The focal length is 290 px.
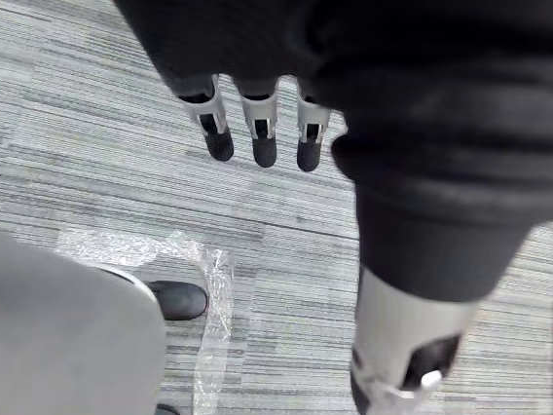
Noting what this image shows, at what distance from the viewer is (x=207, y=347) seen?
581mm

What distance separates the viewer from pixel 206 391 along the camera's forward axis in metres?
0.566

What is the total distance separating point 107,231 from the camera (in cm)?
58.4

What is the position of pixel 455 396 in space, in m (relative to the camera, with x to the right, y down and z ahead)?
(0.412, 0.435, 0.654)

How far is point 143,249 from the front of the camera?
59.0 centimetres

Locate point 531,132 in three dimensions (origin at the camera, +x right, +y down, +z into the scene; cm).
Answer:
(3.2, -0.9, 3.5)

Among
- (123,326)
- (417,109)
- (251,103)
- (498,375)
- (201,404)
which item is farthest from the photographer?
(498,375)

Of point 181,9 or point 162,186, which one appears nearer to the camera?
point 181,9

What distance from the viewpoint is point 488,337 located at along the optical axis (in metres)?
0.698

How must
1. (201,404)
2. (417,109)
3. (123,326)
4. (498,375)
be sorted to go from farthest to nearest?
(498,375) → (201,404) → (123,326) → (417,109)

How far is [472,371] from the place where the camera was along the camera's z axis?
0.674m

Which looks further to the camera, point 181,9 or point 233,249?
point 233,249

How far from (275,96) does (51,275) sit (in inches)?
5.40

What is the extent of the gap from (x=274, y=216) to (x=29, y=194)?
18.14 inches

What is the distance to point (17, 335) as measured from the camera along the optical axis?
0.115 metres

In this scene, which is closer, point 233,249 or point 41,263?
point 41,263

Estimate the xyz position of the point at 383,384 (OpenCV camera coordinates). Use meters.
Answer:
(0.024, 0.039, 0.064)

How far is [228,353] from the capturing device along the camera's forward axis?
0.585m

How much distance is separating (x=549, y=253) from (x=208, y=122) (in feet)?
3.370

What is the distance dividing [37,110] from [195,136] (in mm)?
293

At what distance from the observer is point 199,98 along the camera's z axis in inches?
5.28

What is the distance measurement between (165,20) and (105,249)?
0.612m

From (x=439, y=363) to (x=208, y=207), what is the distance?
594 mm
